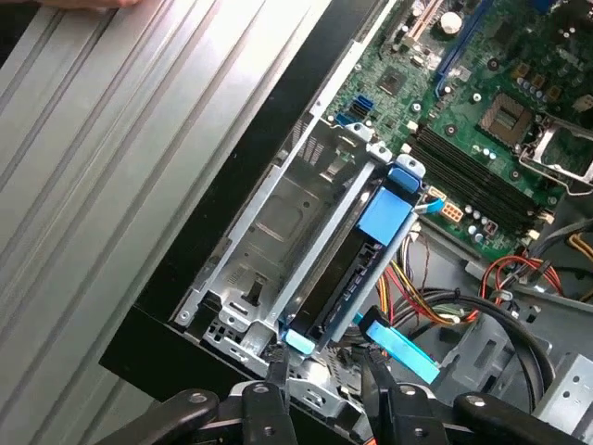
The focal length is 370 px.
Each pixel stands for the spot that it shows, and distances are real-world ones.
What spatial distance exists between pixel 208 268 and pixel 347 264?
0.076 metres

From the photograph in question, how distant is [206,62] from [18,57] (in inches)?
6.89

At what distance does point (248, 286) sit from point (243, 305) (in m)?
0.045

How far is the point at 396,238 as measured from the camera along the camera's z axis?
210mm

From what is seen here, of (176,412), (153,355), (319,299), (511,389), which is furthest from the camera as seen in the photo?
(511,389)

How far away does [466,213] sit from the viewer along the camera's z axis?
0.342 m

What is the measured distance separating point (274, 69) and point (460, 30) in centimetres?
17.8

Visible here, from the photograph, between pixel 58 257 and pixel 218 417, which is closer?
pixel 218 417

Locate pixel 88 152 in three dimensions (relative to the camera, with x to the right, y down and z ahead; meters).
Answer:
(-0.199, -0.071, 0.347)

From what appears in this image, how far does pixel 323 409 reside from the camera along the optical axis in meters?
0.189

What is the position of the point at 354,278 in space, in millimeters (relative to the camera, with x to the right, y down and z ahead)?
(32, 29, 205)

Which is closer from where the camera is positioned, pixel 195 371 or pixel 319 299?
pixel 195 371

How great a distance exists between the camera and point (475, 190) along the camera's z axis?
0.338 m

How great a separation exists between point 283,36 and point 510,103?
225 mm

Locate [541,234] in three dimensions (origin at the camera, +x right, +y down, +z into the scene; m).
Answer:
(0.240, 0.007, 0.355)

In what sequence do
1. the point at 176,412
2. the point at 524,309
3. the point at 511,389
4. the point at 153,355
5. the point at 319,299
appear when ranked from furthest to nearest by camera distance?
the point at 511,389
the point at 524,309
the point at 319,299
the point at 153,355
the point at 176,412

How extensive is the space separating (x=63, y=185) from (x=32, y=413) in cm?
22.0

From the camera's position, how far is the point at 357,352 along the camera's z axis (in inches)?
11.55

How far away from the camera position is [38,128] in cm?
34.4

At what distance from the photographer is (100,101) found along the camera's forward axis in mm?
347

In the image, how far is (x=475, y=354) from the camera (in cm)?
30.4

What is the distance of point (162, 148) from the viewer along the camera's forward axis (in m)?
0.350

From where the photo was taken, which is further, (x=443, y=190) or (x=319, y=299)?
(x=443, y=190)
